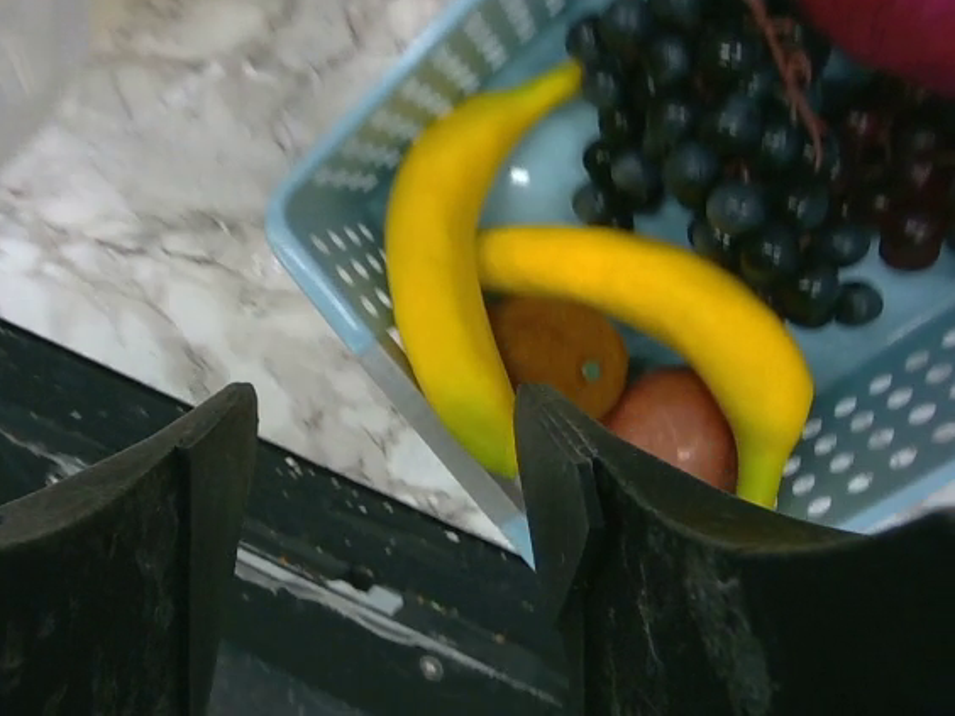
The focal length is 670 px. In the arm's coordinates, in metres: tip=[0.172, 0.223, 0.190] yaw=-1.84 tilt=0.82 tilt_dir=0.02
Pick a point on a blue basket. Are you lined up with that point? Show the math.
Blue basket: at (874, 452)
Going straight down, the gripper lands at: (461, 343)
Offset right in the image ≈ 0.135 m
Offset up in the image ≈ -0.037 m
Image right, in the arm's axes = (cos(yaw), sin(yaw)) = (cos(-1.84), sin(-1.84)) = (-0.266, -0.964)
Image up, in the arm's axes = (-sin(yaw), cos(yaw)) = (0.964, -0.266)
Move = offset right · image right + offset up · image up = 0.135 · (-0.266, -0.964) + (-0.037) · (0.964, -0.266) = (-0.072, -0.120) m
Target = tip + move = (0.172, 0.223) + (-0.072, -0.120) = (0.100, 0.103) m
Length of the move = √((-0.072)² + (-0.120)²) = 0.140 m
Lined up (within 0.02 m)? 0.140 ≥ 0.02, so no
